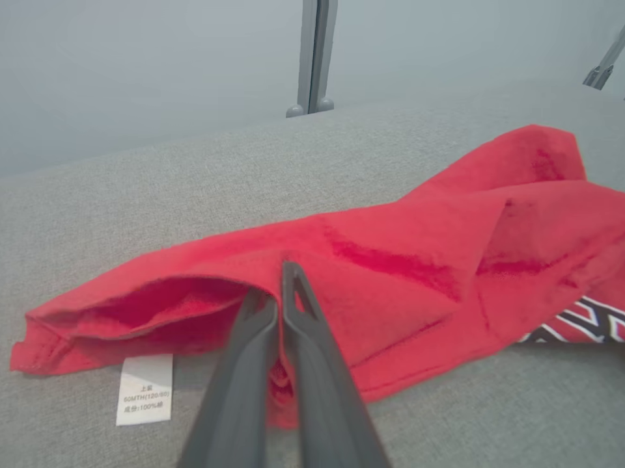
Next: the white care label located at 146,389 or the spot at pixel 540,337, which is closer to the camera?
the white care label located at 146,389
